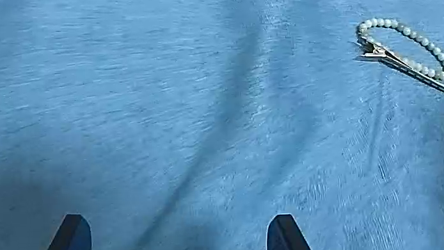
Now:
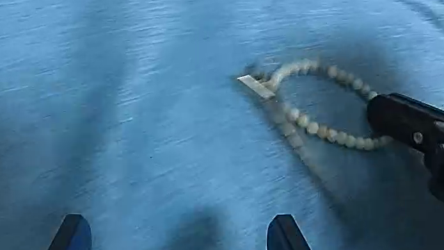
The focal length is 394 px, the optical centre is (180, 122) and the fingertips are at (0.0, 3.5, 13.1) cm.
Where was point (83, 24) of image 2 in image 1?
out of view
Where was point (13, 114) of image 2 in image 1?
[186, 57]
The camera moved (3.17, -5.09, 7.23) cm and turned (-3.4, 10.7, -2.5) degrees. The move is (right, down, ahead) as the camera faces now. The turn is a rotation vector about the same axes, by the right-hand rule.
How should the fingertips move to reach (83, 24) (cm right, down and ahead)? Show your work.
Same point in image 1: out of view, so can't triangulate
Estimated depth ≈ 17.2 cm
Right of the camera ≈ -4.4 cm
Down from the camera ≈ -4.4 cm
From the fingertips = (right, down, depth) - fingertips = (-4.4, -4.4, 17.2) - (0.0, 3.5, 13.1) = (-4.4, -7.9, 4.1) cm
Is that point where the fingertips would close? no
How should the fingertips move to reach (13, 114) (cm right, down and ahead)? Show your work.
Same point in image 1: (186, 57)
Lens distortion: too large to triangulate
Estimated depth ≈ 15.0 cm
Right of the camera ≈ -6.8 cm
Down from the camera ≈ -0.3 cm
From the fingertips = (right, down, depth) - fingertips = (-6.8, -0.3, 15.0) - (0.0, 3.5, 13.1) = (-6.8, -3.8, 1.9) cm
Is that point where the fingertips would close? no
